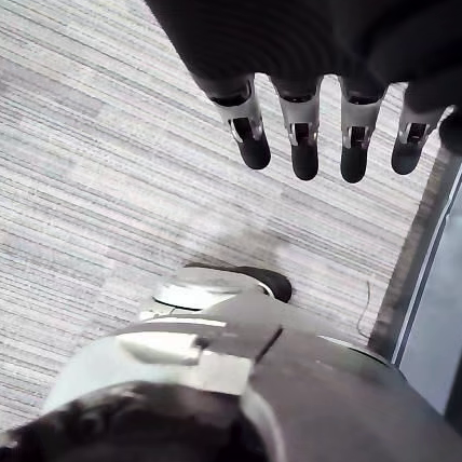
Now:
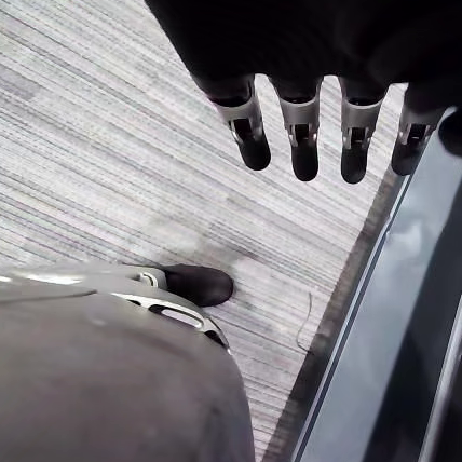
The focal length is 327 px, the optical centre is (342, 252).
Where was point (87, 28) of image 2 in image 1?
[138, 40]
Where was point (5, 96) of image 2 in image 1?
[74, 116]
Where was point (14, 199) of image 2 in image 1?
[94, 211]
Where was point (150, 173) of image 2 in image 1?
[209, 176]
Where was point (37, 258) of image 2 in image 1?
[119, 264]
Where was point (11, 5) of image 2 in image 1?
[68, 27]
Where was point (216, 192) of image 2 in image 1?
[271, 189]
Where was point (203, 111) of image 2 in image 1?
hidden
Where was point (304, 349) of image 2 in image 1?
[366, 336]
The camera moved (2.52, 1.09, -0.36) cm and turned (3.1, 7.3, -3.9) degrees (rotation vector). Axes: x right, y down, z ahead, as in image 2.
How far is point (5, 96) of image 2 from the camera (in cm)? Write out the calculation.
In image 1: (74, 116)
Lens distortion: too large to triangulate
Depth: about 46.2 cm
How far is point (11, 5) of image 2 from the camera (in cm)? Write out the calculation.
In image 1: (68, 27)
Lens distortion: too large to triangulate
Depth: about 46.9 cm
